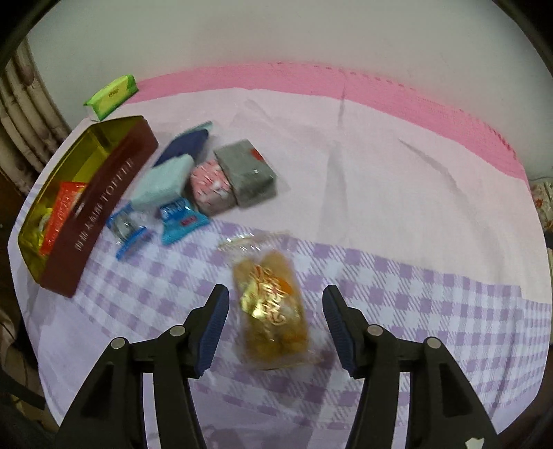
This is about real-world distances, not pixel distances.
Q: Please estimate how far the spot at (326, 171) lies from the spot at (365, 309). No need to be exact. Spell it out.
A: one hundred thirty-two millimetres
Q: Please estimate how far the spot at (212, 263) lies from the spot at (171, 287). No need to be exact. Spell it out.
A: forty-one millimetres
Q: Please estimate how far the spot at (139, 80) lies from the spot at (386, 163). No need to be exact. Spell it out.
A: six hundred eighty-seven millimetres
